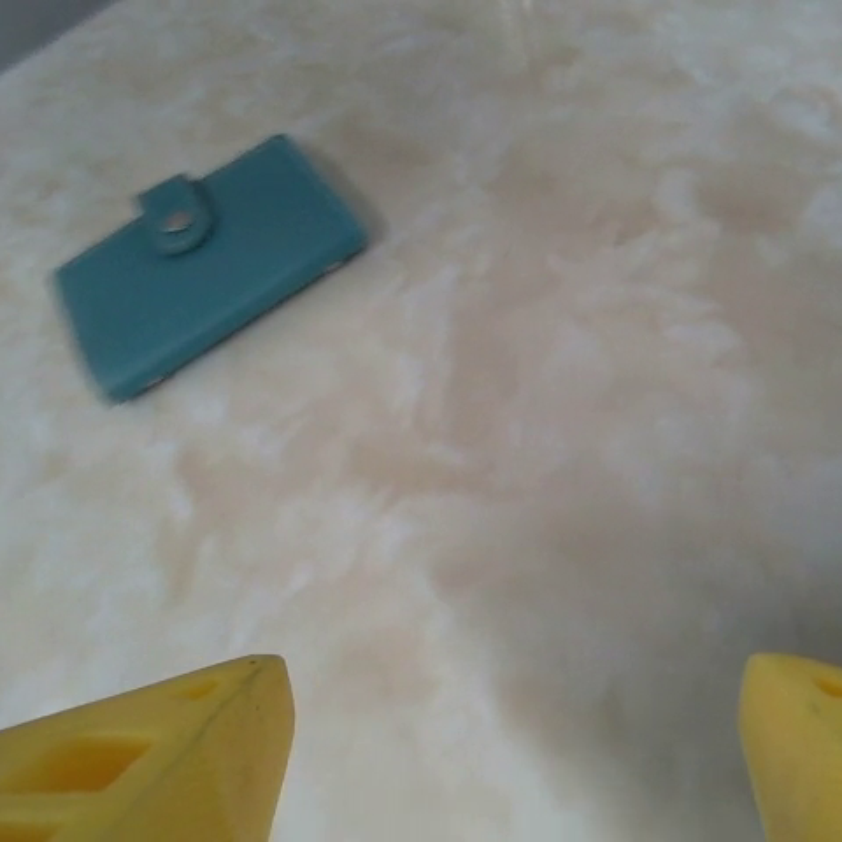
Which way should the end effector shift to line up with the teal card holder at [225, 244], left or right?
left
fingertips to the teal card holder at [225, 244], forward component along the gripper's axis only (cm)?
18.0
